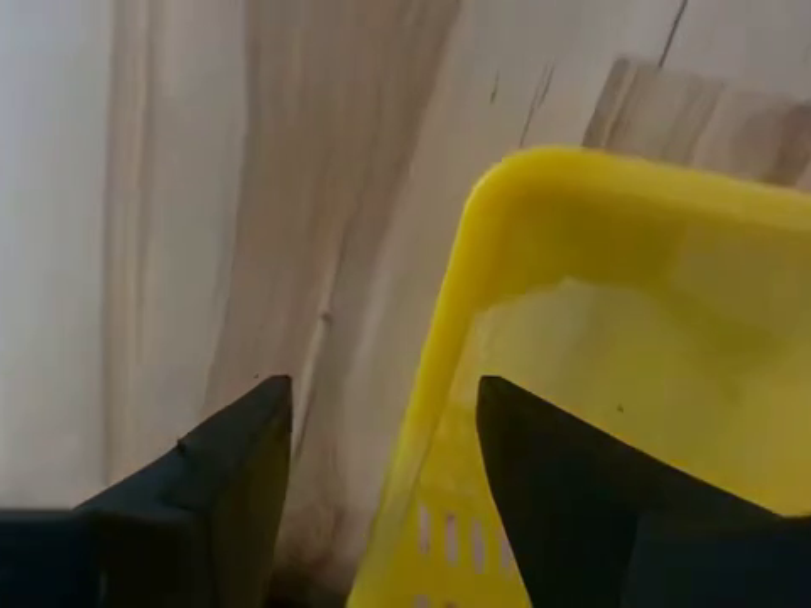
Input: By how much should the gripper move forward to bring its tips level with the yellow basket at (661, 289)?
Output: Approx. 0.023 m
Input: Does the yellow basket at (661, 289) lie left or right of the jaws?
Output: Right
